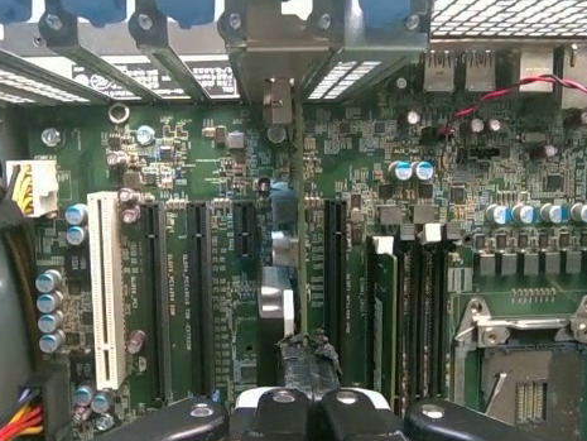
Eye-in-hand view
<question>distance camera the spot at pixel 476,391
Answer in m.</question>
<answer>about 0.24 m</answer>
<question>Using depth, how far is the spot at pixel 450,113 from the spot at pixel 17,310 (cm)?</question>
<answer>about 21 cm</answer>
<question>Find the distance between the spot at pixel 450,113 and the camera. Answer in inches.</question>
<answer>about 9 in</answer>
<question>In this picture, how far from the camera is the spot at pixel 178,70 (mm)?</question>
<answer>about 144 mm</answer>
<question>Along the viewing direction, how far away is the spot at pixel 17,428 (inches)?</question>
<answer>about 8 in</answer>
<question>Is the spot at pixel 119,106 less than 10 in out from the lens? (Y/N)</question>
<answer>Y</answer>
